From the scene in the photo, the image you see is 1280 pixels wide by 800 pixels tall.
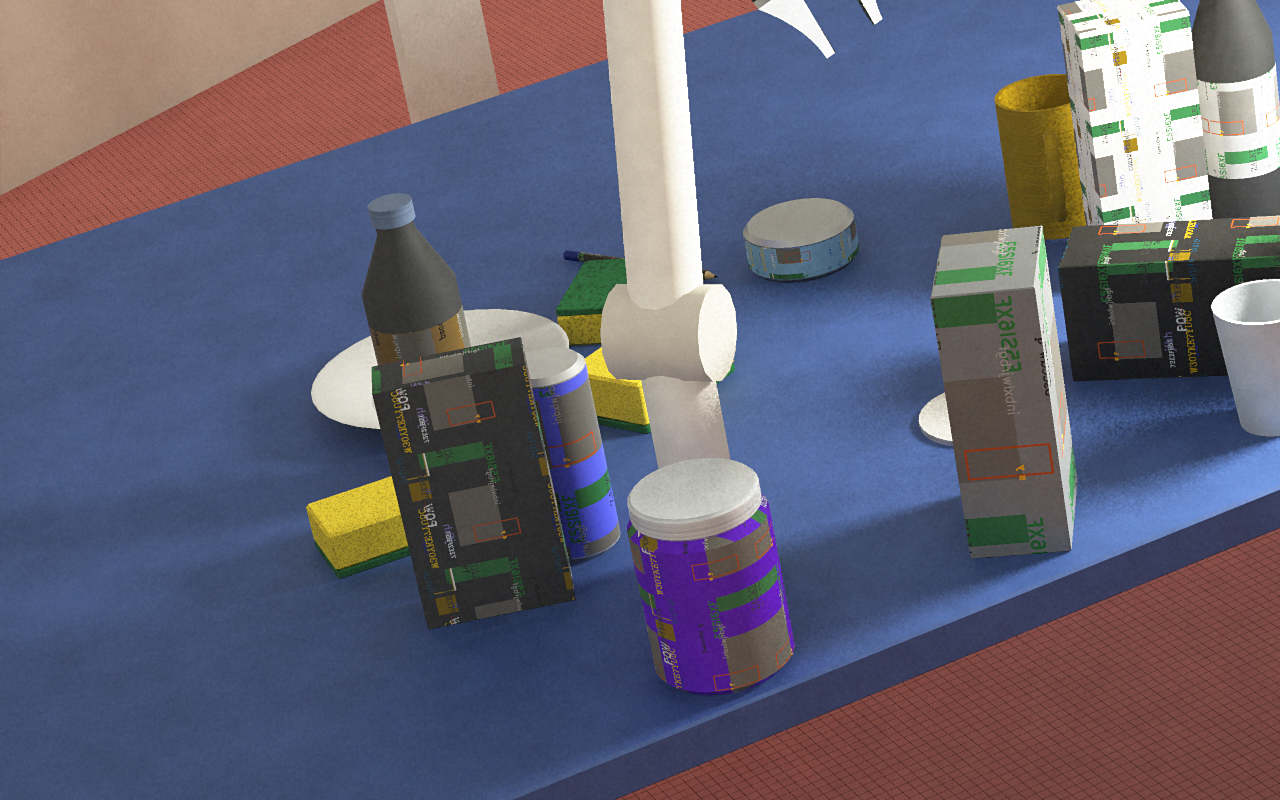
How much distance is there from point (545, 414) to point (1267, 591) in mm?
1557

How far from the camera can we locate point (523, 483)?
2.085 metres

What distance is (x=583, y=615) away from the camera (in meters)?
2.104

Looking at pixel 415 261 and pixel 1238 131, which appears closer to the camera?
pixel 415 261

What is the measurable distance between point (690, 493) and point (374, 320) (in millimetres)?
373

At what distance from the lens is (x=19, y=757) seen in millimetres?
2070

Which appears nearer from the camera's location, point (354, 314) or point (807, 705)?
point (807, 705)

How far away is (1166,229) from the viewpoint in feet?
7.415

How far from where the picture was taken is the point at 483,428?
206.7 centimetres

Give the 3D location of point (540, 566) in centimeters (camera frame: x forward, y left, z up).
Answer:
(211.1, 6.3, -10.5)

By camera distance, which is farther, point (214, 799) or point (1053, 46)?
point (1053, 46)

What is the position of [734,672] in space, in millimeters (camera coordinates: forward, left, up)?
(1974, -56, -161)

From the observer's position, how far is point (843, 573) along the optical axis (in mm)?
2093

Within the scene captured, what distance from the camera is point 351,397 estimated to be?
243.9 cm

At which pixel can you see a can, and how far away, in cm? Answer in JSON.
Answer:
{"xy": [574, 451], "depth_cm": 213.3}

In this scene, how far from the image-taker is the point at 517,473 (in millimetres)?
2082

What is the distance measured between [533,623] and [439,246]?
2.137 feet

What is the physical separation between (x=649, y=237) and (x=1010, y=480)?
0.270 m
